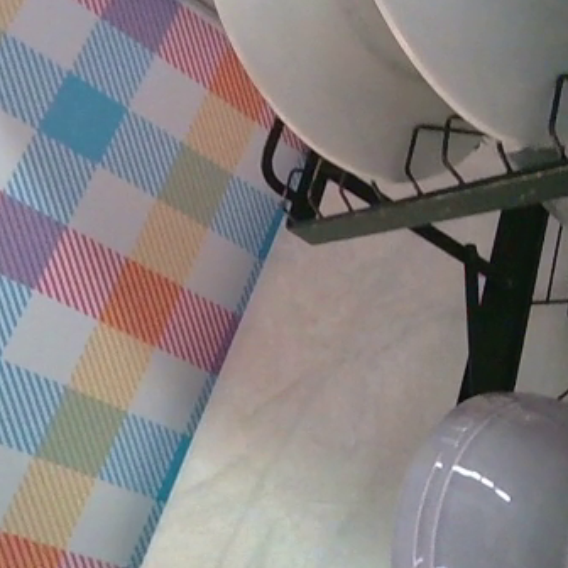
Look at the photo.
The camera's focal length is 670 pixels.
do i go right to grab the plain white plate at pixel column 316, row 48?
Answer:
yes
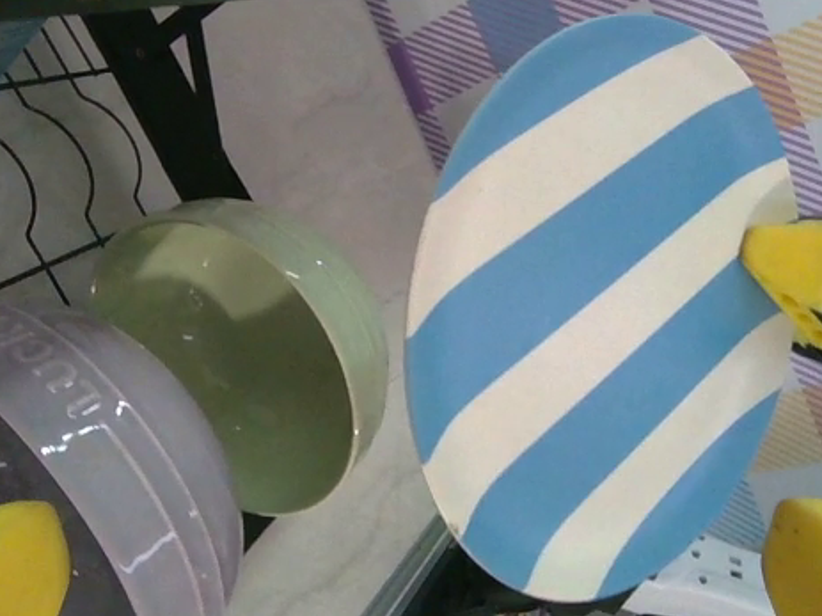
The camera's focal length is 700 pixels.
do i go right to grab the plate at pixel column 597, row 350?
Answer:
yes
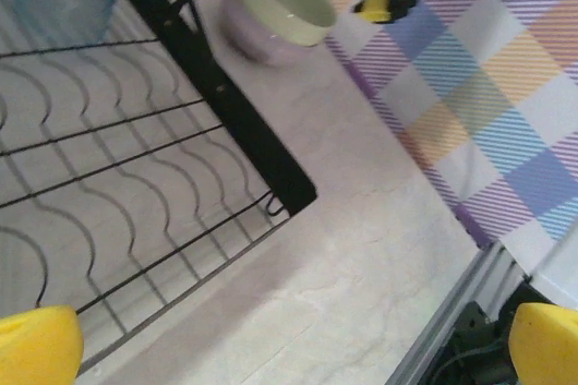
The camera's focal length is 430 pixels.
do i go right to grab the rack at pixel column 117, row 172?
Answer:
no
